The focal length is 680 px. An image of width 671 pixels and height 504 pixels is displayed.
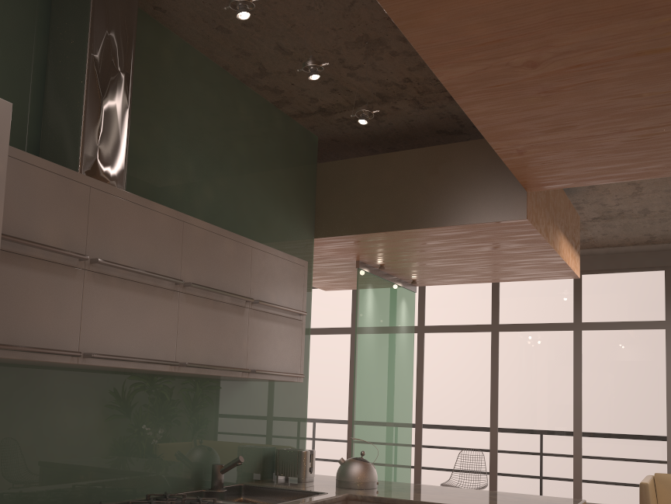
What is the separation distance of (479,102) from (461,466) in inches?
243

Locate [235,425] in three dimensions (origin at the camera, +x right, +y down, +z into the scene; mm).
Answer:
(-613, 1058, 4094)

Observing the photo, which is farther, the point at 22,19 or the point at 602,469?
the point at 602,469

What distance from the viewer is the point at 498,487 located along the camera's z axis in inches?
328

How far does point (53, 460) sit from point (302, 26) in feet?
8.25

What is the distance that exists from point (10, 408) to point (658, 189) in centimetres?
553

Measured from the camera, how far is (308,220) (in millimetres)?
5073

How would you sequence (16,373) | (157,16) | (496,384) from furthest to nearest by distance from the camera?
(496,384) → (157,16) → (16,373)

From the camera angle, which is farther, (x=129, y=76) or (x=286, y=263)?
(x=286, y=263)

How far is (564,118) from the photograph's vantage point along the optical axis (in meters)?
3.33

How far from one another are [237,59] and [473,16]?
1.98 m

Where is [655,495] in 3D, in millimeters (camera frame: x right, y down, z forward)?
(3093, 2333, 6367)

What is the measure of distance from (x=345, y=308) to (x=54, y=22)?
7144mm

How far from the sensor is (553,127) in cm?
344

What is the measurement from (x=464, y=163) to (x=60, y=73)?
2.63m

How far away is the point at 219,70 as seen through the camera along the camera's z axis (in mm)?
4269

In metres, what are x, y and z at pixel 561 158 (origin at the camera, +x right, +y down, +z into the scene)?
(1.24, -0.51, 3.85)

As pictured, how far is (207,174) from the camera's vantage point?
160 inches

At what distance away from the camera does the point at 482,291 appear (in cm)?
898

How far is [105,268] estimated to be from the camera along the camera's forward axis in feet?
9.21

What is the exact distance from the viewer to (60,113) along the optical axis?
9.78ft

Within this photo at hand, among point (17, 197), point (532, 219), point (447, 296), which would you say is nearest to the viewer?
point (17, 197)
